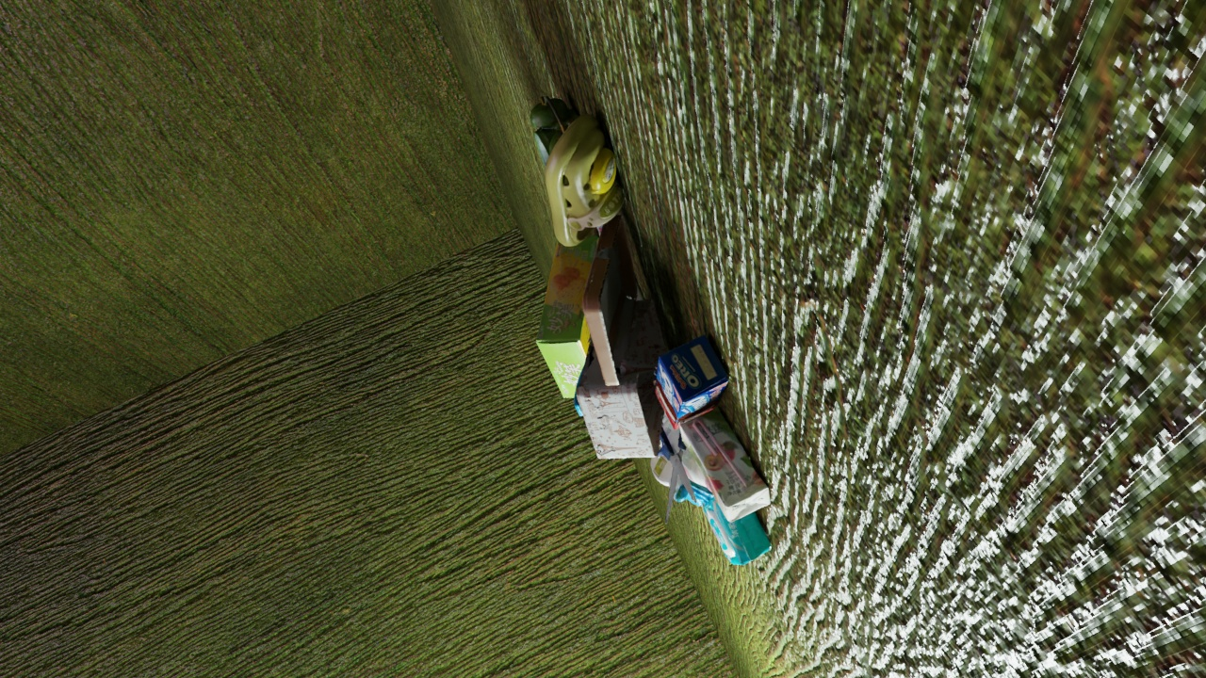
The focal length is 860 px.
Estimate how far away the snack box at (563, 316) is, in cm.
134.7
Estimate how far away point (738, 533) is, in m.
1.09
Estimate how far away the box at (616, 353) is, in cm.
105.4
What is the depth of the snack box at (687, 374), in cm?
95.9
